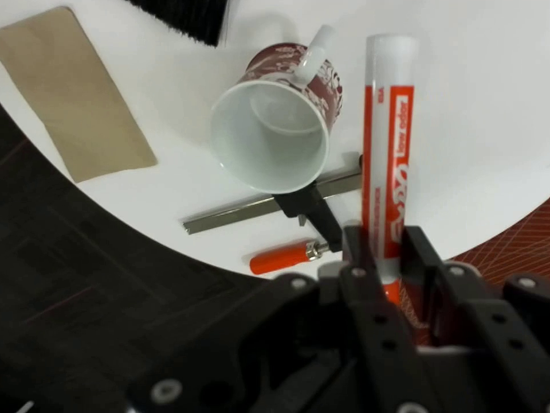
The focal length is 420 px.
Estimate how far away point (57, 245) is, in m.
1.788
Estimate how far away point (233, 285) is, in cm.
177.1
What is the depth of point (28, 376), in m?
2.730
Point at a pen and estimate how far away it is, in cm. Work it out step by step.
Location: (387, 142)
Endpoints: (363, 167), (408, 170)
Apparent span = √((408 - 363)² + (170 - 167)²) = 45 px
True span ≈ 1.7 cm
Distance = focal length × true span / apparent span = 420 × 1.7 / 45 = 15.9 cm
